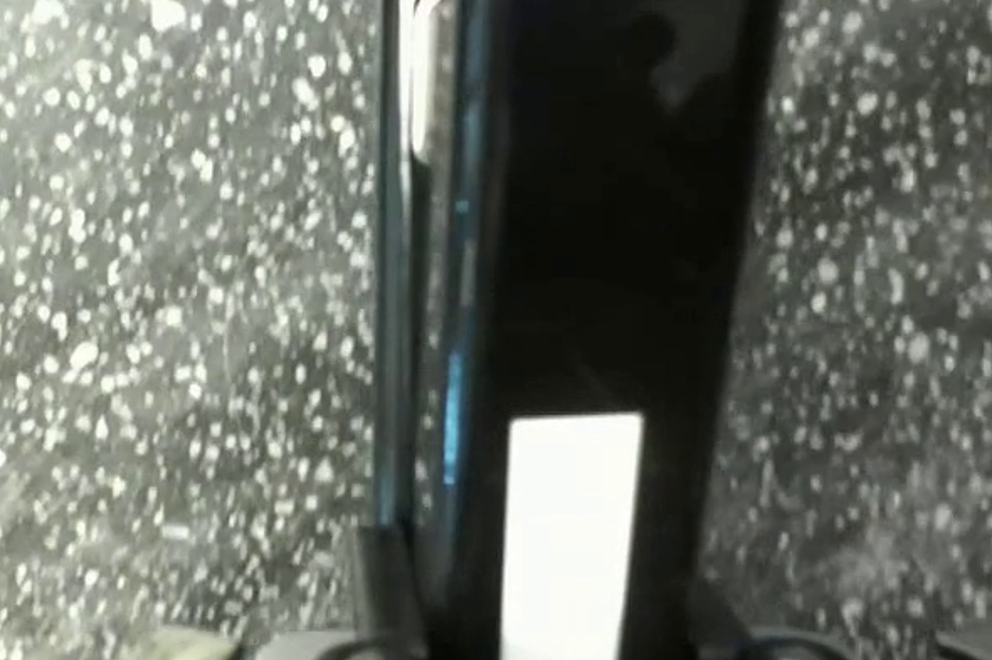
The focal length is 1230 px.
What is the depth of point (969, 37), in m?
0.196
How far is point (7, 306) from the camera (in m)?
0.215
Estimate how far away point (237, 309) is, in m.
0.215
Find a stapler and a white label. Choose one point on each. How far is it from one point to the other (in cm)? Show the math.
Stapler: at (602, 316), depth ≈ 11.9 cm
White label: at (579, 585), depth ≈ 13.1 cm
Offset across the image ≈ 2.7 cm
Depth offset = 13.1 - 11.9 = 1.2 cm
Total distance = sqrt(offset across the image^2 + depth offset^2) = sqrt(2.7^2 + 1.2^2) = 3.0 cm
